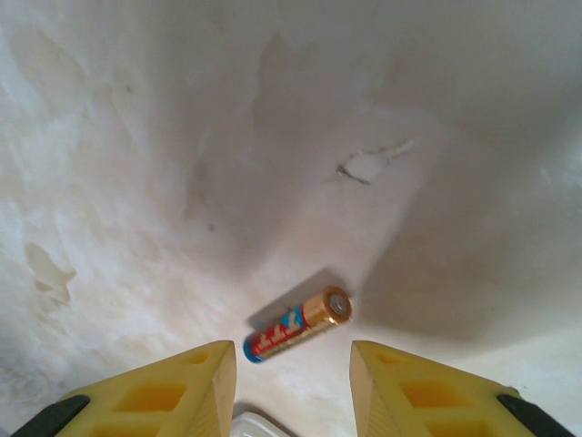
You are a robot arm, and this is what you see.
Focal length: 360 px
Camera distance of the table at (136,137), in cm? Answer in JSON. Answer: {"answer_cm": 9.5}
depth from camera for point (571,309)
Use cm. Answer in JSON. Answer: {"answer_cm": 7.3}
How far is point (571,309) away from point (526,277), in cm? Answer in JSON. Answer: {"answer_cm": 1.2}
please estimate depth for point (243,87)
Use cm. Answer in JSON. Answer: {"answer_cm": 7.5}
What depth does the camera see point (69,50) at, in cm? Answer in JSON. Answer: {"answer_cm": 8.8}
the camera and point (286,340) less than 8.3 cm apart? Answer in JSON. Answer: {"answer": false}
